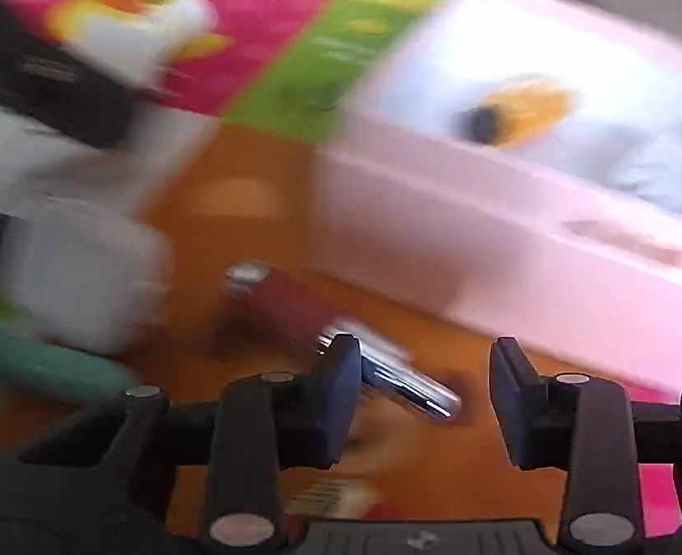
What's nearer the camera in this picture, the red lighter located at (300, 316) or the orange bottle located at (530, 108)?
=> The red lighter
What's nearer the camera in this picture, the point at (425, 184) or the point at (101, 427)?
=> The point at (101, 427)
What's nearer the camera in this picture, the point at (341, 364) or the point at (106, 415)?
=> The point at (106, 415)
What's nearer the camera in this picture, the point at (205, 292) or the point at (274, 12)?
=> The point at (205, 292)
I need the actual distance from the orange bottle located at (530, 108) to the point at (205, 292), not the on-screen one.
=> Around 7.5 inches
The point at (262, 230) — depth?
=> Around 9.4 inches
